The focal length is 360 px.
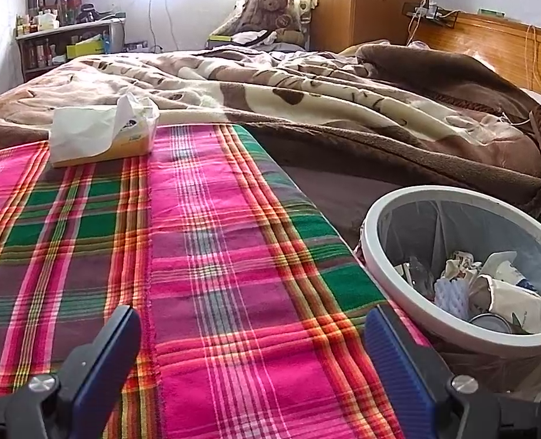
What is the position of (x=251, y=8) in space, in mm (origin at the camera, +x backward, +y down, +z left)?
(-2286, -1514, 117)

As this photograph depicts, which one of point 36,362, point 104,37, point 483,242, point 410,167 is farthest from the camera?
point 104,37

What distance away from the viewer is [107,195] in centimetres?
34.7

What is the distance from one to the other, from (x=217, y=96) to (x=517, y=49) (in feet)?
4.33

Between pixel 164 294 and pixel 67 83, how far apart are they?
105.2 centimetres

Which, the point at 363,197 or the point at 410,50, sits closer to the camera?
the point at 363,197

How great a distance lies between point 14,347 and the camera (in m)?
0.18

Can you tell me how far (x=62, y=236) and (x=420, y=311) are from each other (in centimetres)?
29.8

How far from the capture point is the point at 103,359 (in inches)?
3.16

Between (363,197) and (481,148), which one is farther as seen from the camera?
(481,148)

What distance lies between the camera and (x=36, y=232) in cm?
28.5

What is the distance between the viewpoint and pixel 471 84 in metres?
1.00

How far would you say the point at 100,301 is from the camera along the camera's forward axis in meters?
0.23

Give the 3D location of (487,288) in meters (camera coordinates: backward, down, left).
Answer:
(-0.281, 0.062, -0.196)

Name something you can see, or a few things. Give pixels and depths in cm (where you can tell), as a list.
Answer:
- brown blanket (316, 105): 77.4 cm
- plaid tablecloth (81, 258): 26.3 cm
- white round trash bin (381, 223)
- tissue box (107, 137): 39.0 cm

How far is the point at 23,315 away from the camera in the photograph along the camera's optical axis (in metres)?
0.20

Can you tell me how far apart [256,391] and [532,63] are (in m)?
1.61

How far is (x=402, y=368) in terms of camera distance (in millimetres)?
85
